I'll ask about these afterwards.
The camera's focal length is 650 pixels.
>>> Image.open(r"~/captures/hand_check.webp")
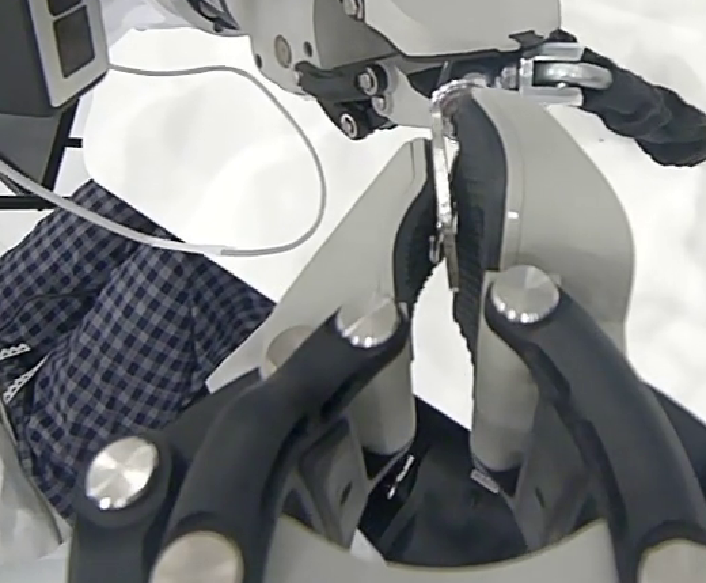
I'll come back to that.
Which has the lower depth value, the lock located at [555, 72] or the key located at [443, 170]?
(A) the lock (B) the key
B
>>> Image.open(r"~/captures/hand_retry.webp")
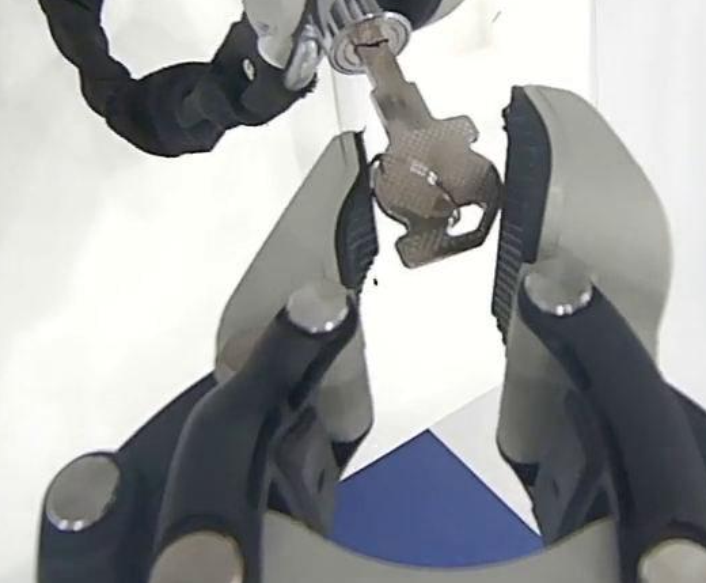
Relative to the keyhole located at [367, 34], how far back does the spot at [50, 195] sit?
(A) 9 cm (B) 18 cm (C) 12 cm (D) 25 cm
D
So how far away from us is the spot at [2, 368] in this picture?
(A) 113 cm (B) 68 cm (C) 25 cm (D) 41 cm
D
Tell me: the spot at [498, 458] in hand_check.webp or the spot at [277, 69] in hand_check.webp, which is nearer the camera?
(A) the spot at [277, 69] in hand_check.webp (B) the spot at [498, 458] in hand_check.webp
B
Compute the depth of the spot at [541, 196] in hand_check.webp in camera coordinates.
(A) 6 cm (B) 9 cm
B
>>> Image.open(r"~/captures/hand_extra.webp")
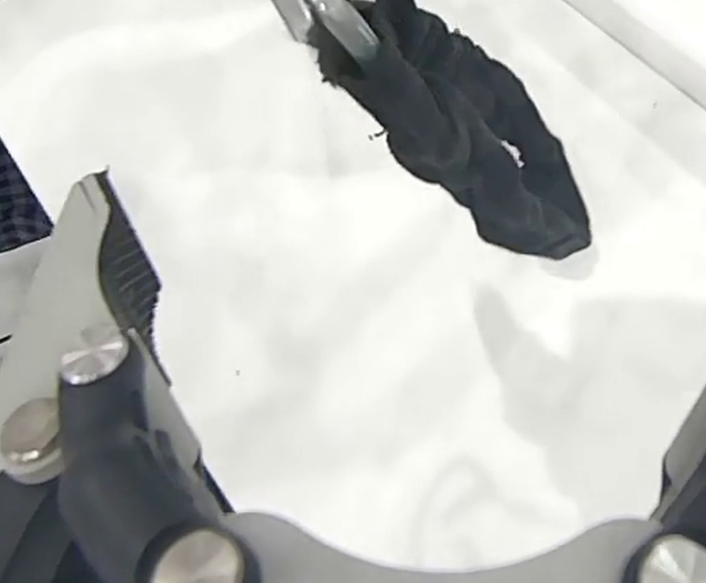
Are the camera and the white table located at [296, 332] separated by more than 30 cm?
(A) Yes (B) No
A
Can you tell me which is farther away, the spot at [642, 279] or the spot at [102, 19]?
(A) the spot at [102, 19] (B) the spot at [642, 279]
A
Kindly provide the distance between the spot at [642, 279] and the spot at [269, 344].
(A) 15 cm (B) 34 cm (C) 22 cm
C
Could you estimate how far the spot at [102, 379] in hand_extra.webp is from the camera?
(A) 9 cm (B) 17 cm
A
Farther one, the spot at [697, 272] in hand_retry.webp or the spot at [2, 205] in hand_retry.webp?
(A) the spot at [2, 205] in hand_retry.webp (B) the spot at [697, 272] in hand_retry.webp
B
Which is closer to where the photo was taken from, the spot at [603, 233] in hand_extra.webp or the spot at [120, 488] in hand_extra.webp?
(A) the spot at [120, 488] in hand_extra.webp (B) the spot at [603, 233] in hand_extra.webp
A
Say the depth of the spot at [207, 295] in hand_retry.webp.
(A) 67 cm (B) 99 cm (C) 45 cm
C
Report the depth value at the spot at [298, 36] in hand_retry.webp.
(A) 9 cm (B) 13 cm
B
